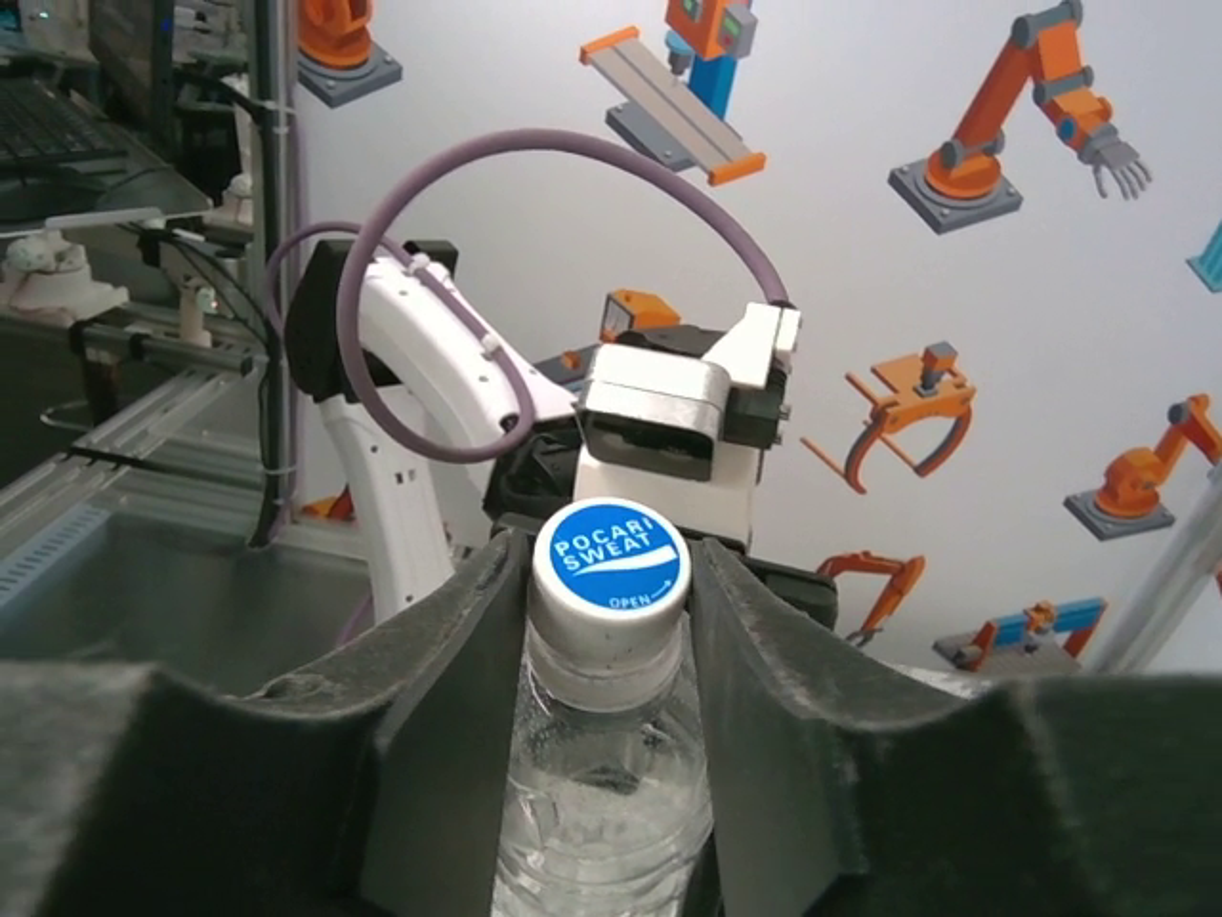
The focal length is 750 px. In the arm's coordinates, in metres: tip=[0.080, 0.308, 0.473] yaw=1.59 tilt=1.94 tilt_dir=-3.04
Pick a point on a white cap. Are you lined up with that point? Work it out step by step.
White cap: pixel (613, 564)
Going straight down, the gripper lands at: (605, 552)
Gap right in the image ~ 0.001 m
Gap up in the image ~ -0.013 m
Image right, in the arm's axes = (cos(yaw), sin(yaw)) = (cos(1.59), sin(1.59)) = (-0.019, 1.000)
Image up, in the arm's axes = (-sin(yaw), cos(yaw)) = (-1.000, -0.019)
Move = gap right * image right + gap up * image up = 0.001 * (-0.019, 1.000) + (-0.013) * (-1.000, -0.019) = (0.013, 0.001) m
New position = tip + move = (0.080, 0.308) + (0.013, 0.001) = (0.093, 0.309) m
Distance to move = sqrt(0.013**2 + 0.001**2) = 0.013 m
Lined up (within 0.02 m)? 0.013 < 0.02, so yes
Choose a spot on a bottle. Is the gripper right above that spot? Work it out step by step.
Bottle: pixel (608, 810)
Going straight down, the gripper lands at: (605, 552)
Gap right in the image ~ 0.013 m
Gap up in the image ~ -0.014 m
Image right, in the arm's axes = (cos(yaw), sin(yaw)) = (cos(1.59), sin(1.59)) = (-0.019, 1.000)
Image up, in the arm's axes = (-sin(yaw), cos(yaw)) = (-1.000, -0.019)
Move = gap right * image right + gap up * image up = 0.013 * (-0.019, 1.000) + (-0.014) * (-1.000, -0.019) = (0.014, 0.013) m
New position = tip + move = (0.080, 0.308) + (0.014, 0.013) = (0.094, 0.321) m
Distance to move = sqrt(0.014**2 + 0.013**2) = 0.019 m
Lined up (within 0.02 m)? 0.019 < 0.02, so yes
